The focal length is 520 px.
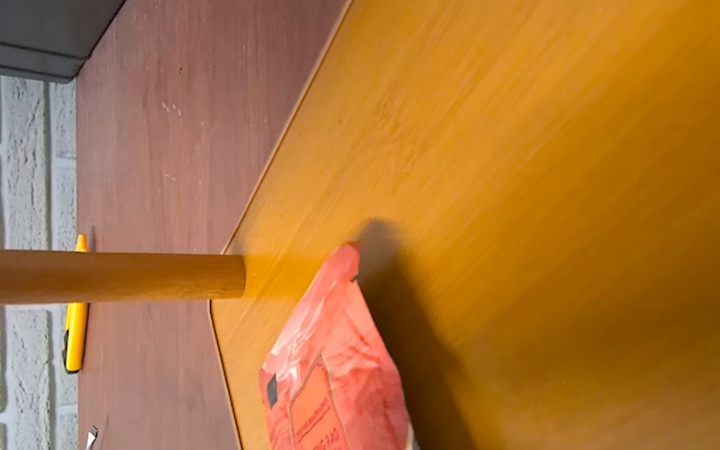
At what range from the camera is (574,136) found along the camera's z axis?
8.8 centimetres

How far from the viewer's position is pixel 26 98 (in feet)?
2.019

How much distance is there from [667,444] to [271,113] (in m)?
0.160

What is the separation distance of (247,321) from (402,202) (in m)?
0.090

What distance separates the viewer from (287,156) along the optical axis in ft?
0.556

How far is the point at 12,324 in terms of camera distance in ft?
1.938

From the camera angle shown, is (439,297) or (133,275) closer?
(439,297)

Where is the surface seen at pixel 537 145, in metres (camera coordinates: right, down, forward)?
(0.031, -0.012, 0.093)

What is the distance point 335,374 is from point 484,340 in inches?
1.43

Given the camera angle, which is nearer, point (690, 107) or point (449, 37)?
point (690, 107)

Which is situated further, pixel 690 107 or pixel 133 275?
pixel 133 275

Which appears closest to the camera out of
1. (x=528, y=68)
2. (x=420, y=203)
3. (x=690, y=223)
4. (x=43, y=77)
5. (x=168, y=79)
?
(x=690, y=223)

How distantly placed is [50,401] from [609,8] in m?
0.697

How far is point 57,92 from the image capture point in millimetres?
632

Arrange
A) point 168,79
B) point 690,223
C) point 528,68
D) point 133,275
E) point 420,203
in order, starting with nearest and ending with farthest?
point 690,223, point 528,68, point 420,203, point 133,275, point 168,79

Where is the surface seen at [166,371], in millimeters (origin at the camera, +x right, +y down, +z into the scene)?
(-111, 79, 292)

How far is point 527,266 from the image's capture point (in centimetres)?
9.2

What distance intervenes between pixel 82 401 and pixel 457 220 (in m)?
0.537

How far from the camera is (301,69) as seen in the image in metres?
0.178

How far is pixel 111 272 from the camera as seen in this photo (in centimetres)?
16.6

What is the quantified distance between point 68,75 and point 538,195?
55.1cm

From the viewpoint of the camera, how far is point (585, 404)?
0.081 m

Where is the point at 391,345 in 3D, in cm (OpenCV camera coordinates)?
(0.7, 2.7, 12.2)
